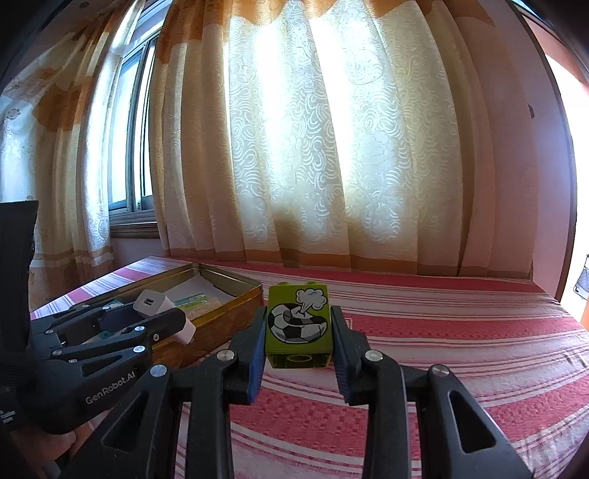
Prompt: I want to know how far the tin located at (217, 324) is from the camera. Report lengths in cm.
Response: Maybe 25.4 cm.

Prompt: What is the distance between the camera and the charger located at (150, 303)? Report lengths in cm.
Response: Around 15.1 cm.

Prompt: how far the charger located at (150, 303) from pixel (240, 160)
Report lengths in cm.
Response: Around 39.5 cm, point to point.

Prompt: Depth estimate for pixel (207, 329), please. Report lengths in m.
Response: 0.241 m or so.

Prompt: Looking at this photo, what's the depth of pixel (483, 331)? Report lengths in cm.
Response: Looks like 23.7 cm.

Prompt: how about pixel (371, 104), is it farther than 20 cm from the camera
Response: Yes

